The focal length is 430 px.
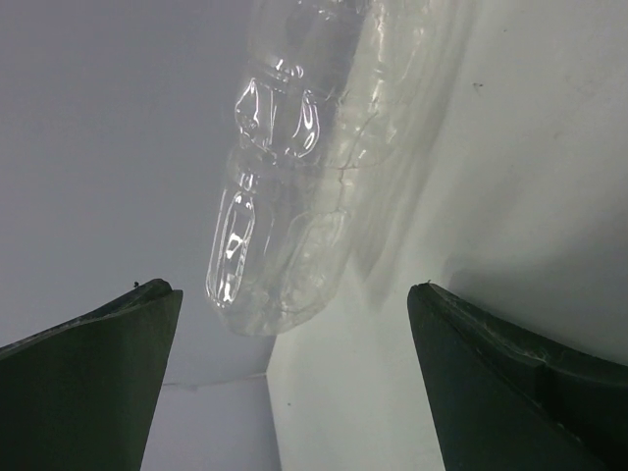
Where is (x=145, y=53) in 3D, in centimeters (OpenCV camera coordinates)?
(-8.1, -8.8, 20.2)

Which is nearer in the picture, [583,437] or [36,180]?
[583,437]

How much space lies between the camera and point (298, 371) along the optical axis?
0.44 meters

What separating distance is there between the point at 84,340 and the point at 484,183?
0.11 meters

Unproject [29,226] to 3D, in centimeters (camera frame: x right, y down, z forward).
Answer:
(-19.9, -0.7, 29.0)

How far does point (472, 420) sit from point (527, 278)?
0.127 ft

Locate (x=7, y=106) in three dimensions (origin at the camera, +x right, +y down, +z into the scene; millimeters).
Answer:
(-156, -66, 209)

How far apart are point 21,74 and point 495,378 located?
0.764 ft

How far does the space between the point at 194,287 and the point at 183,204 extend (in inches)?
5.51

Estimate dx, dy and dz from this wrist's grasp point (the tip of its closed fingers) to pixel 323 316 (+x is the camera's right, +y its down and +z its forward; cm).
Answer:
(1.4, 4.3, 17.3)

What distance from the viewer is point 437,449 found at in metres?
0.17

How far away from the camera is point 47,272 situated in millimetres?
342

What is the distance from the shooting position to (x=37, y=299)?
378mm

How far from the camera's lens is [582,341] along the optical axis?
0.10 m

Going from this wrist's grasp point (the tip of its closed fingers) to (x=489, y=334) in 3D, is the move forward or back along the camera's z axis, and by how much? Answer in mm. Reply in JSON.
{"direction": "back", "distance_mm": 54}

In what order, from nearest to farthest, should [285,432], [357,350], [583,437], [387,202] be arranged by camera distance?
[583,437]
[387,202]
[357,350]
[285,432]

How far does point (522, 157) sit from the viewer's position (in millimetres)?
109

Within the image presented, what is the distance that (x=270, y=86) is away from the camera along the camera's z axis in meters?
0.23

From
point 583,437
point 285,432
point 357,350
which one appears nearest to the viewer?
point 583,437

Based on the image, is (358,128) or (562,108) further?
(358,128)

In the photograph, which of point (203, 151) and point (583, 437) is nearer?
point (583, 437)

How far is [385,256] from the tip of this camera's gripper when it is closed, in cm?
6.5

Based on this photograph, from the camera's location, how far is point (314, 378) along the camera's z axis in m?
0.37

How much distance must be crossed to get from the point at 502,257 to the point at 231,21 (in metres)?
0.16

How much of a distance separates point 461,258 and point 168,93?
6.81 inches

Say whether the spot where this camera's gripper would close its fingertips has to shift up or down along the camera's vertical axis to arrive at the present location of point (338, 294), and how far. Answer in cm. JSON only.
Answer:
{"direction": "down", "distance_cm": 2.1}

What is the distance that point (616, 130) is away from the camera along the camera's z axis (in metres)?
0.08
